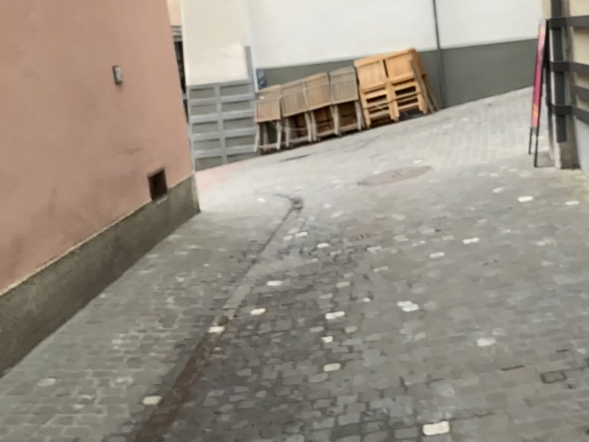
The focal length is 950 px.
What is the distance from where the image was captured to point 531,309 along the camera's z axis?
4501 millimetres

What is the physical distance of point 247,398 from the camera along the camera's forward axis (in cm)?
411

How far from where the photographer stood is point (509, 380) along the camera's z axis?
375 centimetres

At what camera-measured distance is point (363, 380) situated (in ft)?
13.3

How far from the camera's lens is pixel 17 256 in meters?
5.08
